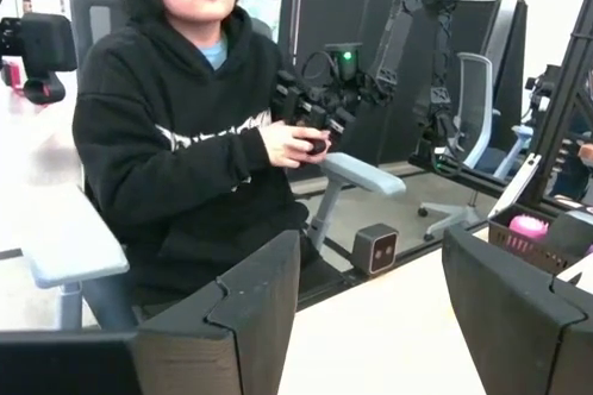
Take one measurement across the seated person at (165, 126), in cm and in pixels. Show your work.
Physical size ≈ 34.3 cm
Endpoints: (84, 169), (281, 65)
Apparent size = sqrt((281 - 84)^2 + (169 - 65)^2) = 223 px
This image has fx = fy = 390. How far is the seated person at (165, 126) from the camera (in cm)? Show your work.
Distance = focal length * physical size / apparent size = 390 * 34.3 / 223 = 60.0 cm
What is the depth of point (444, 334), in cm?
39.6
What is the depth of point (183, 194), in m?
0.558
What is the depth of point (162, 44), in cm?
57.3
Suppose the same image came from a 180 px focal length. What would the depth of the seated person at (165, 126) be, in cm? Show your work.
Distance = focal length * physical size / apparent size = 180 * 34.3 / 223 = 27.7 cm
